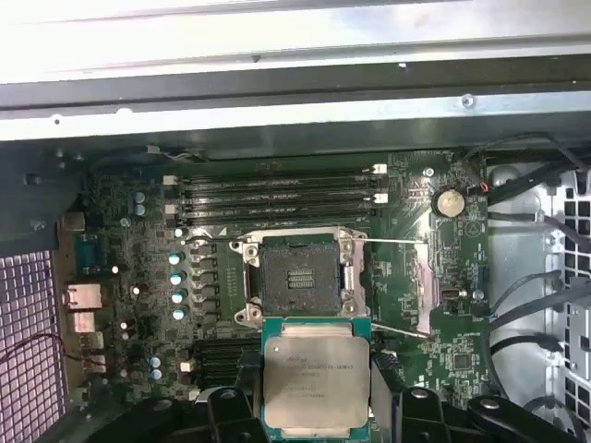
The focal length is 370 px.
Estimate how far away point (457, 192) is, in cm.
27.0
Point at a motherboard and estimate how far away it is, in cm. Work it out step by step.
Pixel: (199, 251)
Edges: (77, 279), (486, 279)
Apparent span = 486 - 77 = 409 px
True span ≈ 30.3 cm
Distance from the camera = focal length × true span / apparent span = 370 × 30.3 / 409 = 27.4 cm
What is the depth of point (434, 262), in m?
0.278
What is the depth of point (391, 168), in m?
0.273
